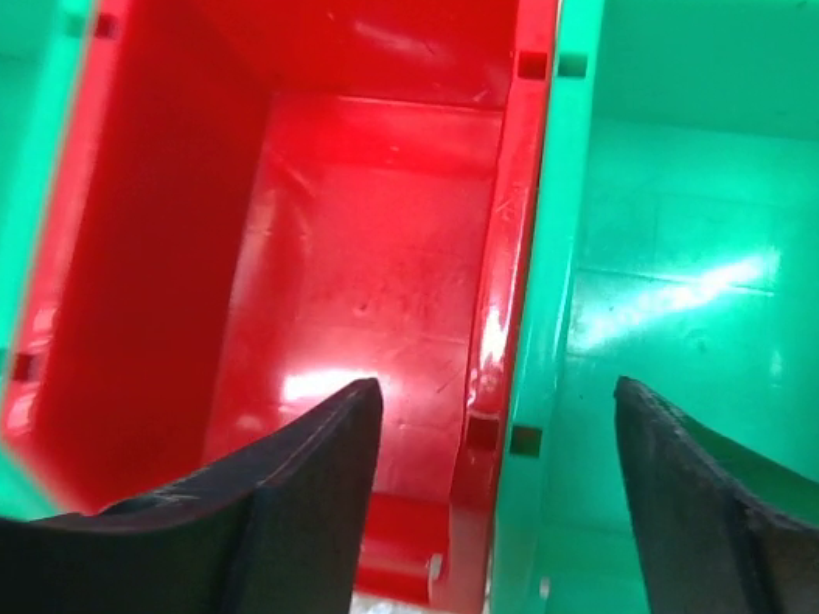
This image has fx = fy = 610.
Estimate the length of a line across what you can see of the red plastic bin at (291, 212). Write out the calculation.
True span ~ 11.9 cm
Opposite edges: (45, 218), (522, 280)
Span in the image = sqrt((522 - 45)**2 + (280 - 218)**2) = 481 px
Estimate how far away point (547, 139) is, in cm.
14.5
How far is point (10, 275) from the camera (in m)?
0.149
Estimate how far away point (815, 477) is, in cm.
20.4
